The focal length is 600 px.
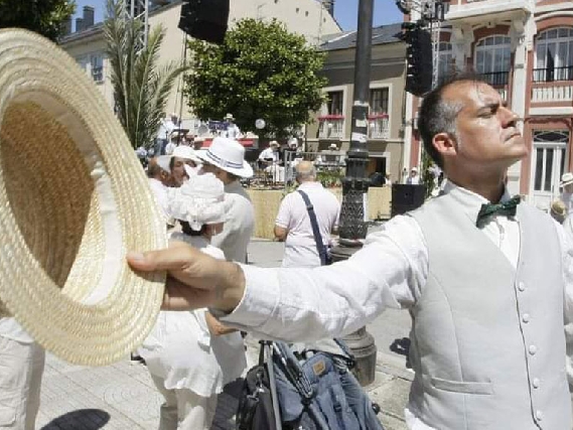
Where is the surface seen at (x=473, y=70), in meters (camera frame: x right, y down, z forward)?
(0.63, -0.49, 2.04)

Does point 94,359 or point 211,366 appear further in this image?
point 211,366

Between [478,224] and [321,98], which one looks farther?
[321,98]

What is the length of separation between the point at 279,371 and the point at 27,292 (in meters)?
1.91

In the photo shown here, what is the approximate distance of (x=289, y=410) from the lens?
2.67 metres

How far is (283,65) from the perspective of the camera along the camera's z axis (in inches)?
1058

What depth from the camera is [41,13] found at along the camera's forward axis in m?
12.6

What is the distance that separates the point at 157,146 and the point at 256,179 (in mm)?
5904

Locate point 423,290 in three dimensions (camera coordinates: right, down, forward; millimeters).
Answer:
(387, 214, 1703)

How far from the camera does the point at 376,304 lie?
163cm

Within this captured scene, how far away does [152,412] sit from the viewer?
4225mm

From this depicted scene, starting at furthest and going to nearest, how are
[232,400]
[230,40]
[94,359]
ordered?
[230,40] > [232,400] > [94,359]

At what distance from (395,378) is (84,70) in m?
4.36

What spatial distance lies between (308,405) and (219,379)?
1.84 feet

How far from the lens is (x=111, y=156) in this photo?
1.35m

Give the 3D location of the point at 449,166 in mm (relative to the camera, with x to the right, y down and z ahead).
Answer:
(515, -153, 1904)

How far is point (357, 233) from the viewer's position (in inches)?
220

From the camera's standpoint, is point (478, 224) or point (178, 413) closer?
point (478, 224)

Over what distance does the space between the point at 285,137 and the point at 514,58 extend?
10350 mm

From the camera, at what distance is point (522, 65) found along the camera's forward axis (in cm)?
2475

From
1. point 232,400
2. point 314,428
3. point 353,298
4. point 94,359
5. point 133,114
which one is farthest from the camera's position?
point 133,114

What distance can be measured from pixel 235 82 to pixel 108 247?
26.0m

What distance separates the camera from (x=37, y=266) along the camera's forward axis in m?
1.08
